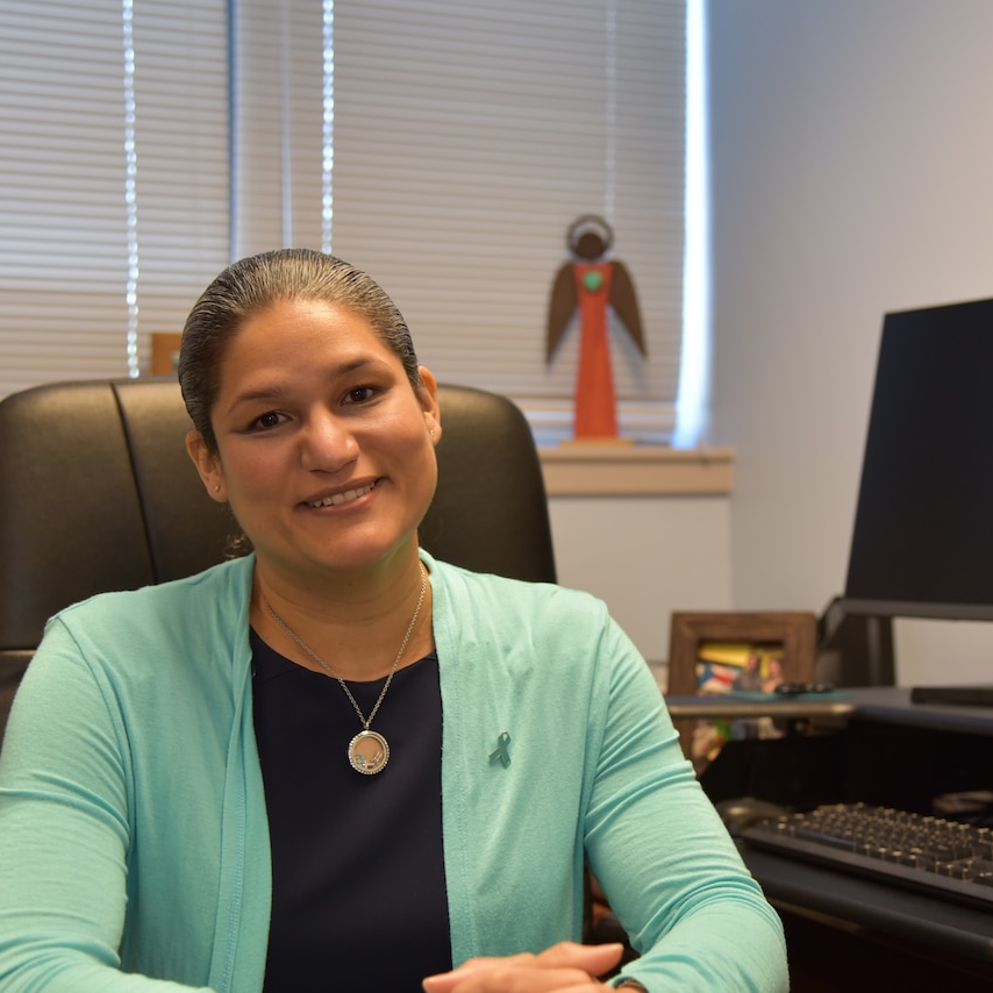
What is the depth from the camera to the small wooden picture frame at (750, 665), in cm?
200.6
